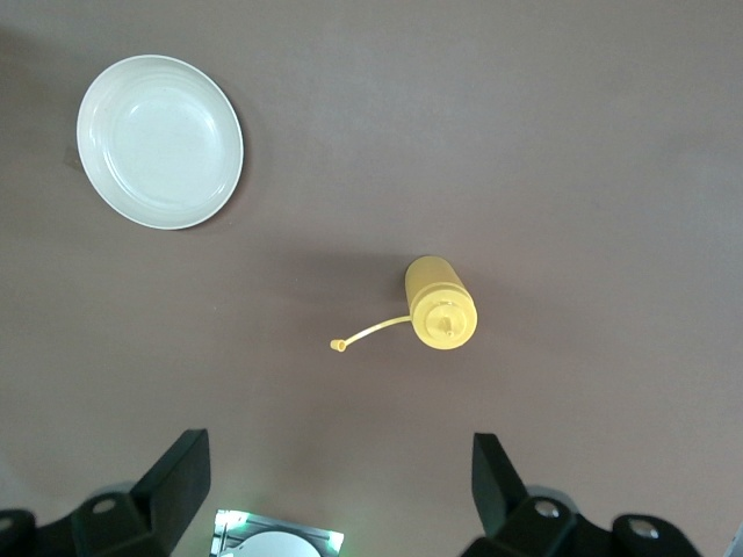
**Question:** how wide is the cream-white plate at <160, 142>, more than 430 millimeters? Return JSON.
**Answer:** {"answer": false}

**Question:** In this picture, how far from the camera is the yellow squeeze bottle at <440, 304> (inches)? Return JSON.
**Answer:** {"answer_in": 16.6}

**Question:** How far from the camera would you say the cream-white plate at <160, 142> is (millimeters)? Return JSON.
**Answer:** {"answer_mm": 548}

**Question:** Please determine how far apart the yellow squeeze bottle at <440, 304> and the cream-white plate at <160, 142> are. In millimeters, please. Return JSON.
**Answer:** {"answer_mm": 398}

